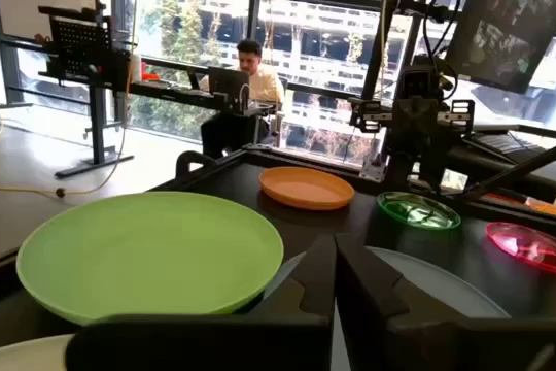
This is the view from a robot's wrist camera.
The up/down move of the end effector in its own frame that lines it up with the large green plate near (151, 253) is 15.1 cm down.
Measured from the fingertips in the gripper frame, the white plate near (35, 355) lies 20.8 cm left, 14.5 cm down and 9.1 cm forward.
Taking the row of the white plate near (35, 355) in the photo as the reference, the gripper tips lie above it.
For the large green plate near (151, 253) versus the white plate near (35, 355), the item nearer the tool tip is the white plate.
